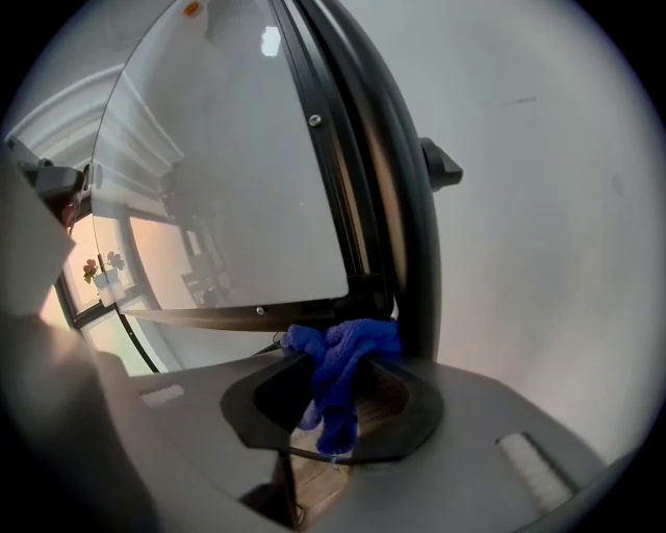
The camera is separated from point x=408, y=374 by 6.1 centimetres.
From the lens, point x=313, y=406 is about 9.1 centimetres away.
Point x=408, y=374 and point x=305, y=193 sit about 10.1 centimetres from each other.
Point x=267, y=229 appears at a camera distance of 8.8 centimetres.
